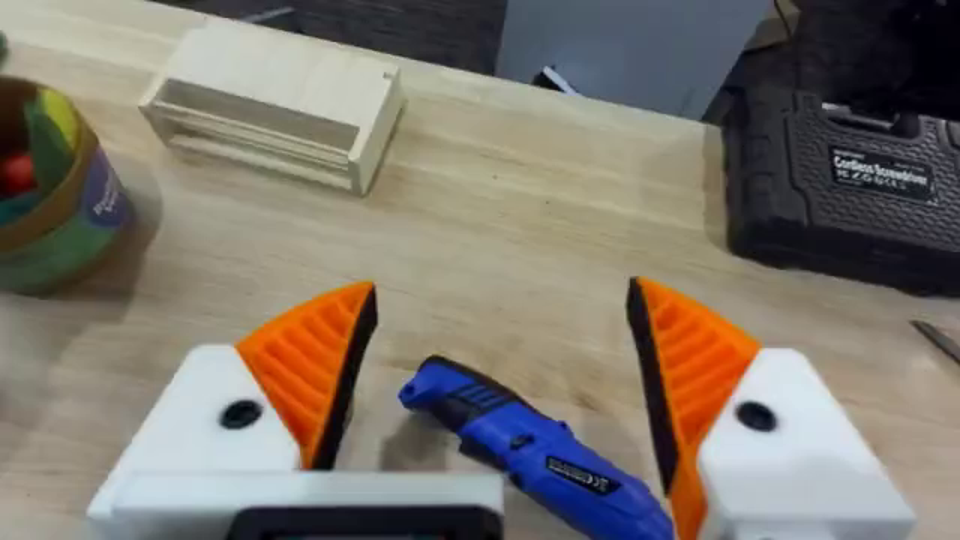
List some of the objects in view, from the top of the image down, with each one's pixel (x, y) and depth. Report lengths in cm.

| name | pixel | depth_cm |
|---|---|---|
| gray cabinet | [663, 56] | 144.4 |
| wooden box | [275, 101] | 45.4 |
| red toy vegetable | [17, 177] | 39.1 |
| black plastic tool case | [810, 186] | 46.0 |
| blue cordless screwdriver | [540, 455] | 32.0 |

